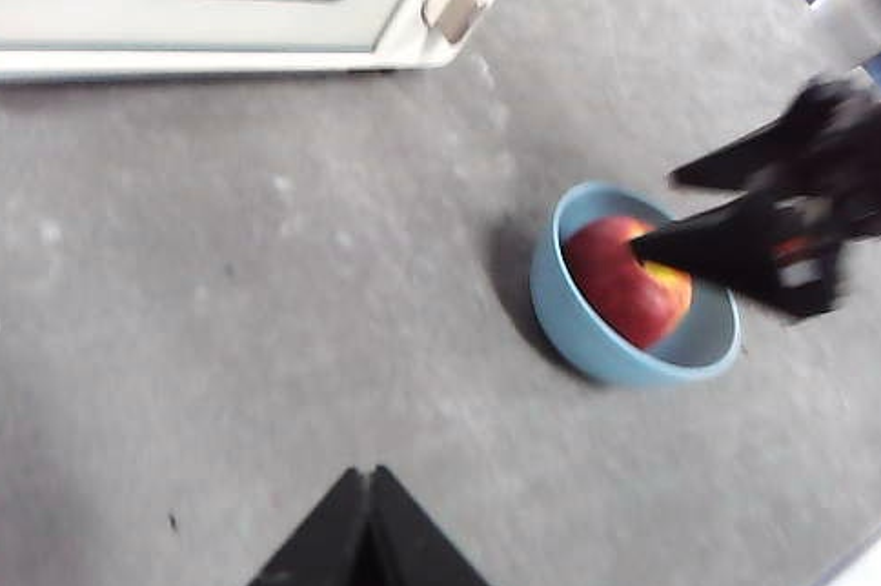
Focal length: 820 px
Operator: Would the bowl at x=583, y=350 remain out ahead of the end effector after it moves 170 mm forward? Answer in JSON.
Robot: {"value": true}
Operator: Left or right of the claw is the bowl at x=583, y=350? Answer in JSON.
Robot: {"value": "right"}
